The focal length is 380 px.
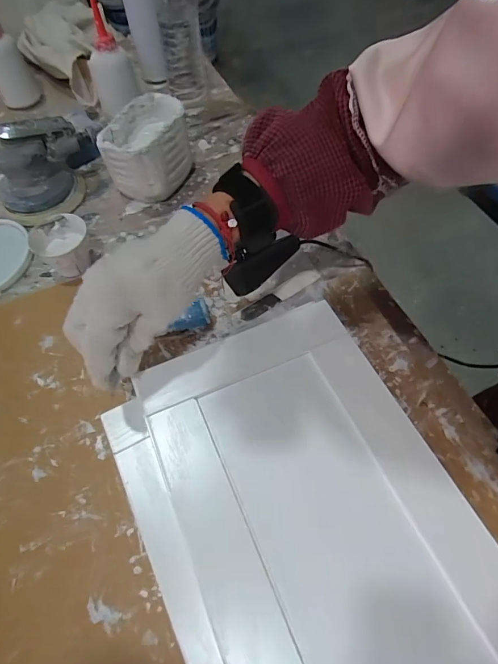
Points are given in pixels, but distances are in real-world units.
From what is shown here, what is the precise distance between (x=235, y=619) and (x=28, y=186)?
0.51 meters

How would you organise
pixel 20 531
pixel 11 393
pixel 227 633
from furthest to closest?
pixel 11 393 → pixel 20 531 → pixel 227 633

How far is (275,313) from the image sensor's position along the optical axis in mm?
398

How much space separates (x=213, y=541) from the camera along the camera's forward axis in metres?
0.26

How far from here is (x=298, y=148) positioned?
269mm

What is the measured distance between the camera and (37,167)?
1.510 ft

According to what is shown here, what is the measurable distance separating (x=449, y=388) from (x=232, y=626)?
261 millimetres

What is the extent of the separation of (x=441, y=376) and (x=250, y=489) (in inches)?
8.30

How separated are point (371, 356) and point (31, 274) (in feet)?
1.28

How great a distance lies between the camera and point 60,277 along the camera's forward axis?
0.43 meters

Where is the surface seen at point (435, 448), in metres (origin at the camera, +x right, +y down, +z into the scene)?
(0.154, 0.097, 0.333)

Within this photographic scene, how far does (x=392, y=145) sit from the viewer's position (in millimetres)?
259

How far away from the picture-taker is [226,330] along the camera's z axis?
388 millimetres

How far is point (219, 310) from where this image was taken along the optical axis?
40.0 centimetres

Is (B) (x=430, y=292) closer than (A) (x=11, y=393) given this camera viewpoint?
No

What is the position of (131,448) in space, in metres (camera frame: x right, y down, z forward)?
(-0.099, 0.097, 0.314)

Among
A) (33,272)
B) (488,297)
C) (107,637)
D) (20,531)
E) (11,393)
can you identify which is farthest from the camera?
(488,297)

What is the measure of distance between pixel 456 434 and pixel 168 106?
0.48 m

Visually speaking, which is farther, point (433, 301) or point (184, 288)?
point (433, 301)

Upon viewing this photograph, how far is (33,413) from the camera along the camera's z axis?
13.48 inches

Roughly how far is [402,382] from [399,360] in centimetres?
2.3

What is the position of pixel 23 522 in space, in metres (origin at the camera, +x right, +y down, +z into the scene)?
(-0.182, 0.154, 0.297)

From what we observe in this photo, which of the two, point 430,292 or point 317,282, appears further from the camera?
point 430,292
